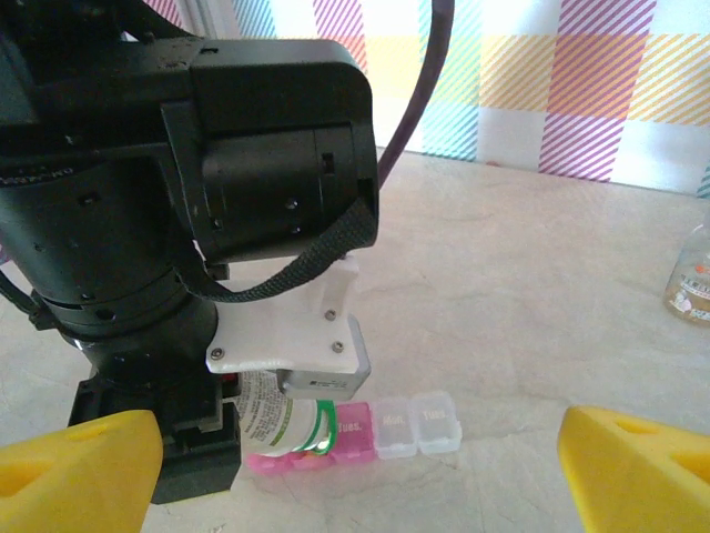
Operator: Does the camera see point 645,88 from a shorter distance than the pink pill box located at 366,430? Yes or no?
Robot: no
